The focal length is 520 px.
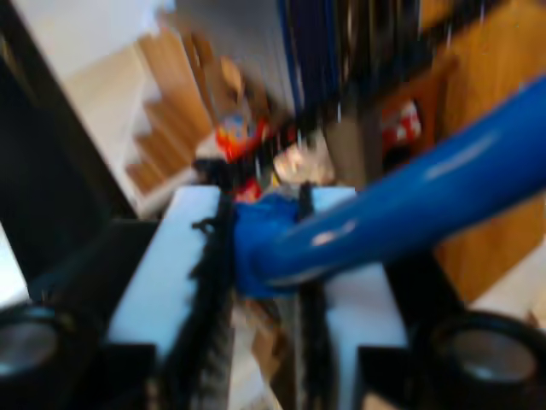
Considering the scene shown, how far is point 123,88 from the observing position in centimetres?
210.6

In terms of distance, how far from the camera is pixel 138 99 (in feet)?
6.991

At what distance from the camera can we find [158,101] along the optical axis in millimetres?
2120

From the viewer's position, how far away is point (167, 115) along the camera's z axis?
209.6 centimetres
